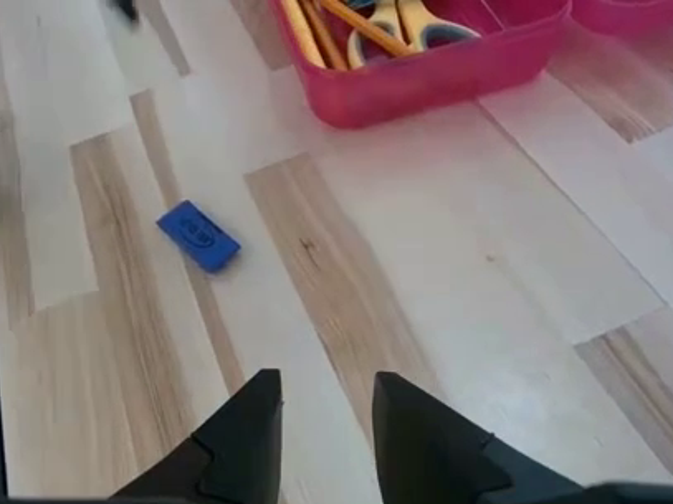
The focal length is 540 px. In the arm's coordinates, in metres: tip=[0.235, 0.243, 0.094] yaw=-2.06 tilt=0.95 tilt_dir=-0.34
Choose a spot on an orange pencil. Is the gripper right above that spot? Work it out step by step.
Orange pencil: at (321, 33)
Spot straight below the gripper: (357, 501)
Gap right in the image ≈ 0.001 m
Gap up in the image ≈ 0.253 m
Image right, in the arm's axes = (cos(yaw), sin(yaw)) = (cos(-2.06), sin(-2.06)) = (-0.470, -0.883)
Image up, in the arm's axes = (-sin(yaw), cos(yaw)) = (0.883, -0.470)
Move = gap right × image right + gap up × image up = 0.001 × (-0.470, -0.883) + 0.253 × (0.883, -0.470) = (0.223, -0.120) m
Target = tip + move = (0.235, 0.243) + (0.223, -0.120) = (0.458, 0.123) m
Length of the move = √(0.223² + (-0.120)²) = 0.253 m
Lined up (within 0.02 m)? 0.253 ≥ 0.02, so no
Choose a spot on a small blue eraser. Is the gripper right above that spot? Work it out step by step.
Small blue eraser: at (200, 235)
Spot straight below the gripper: (357, 501)
Gap right in the image ≈ -0.065 m
Gap up in the image ≈ 0.125 m
Image right, in the arm's axes = (cos(yaw), sin(yaw)) = (cos(-2.06), sin(-2.06)) = (-0.470, -0.883)
Image up, in the arm's axes = (-sin(yaw), cos(yaw)) = (0.883, -0.470)
Move = gap right × image right + gap up × image up = -0.065 × (-0.470, -0.883) + 0.125 × (0.883, -0.470) = (0.141, -0.001) m
Target = tip + move = (0.235, 0.243) + (0.141, -0.001) = (0.376, 0.242) m
Length of the move = √(0.141² + (-0.001)²) = 0.141 m
Lined up (within 0.02 m)? 0.141 ≥ 0.02, so no
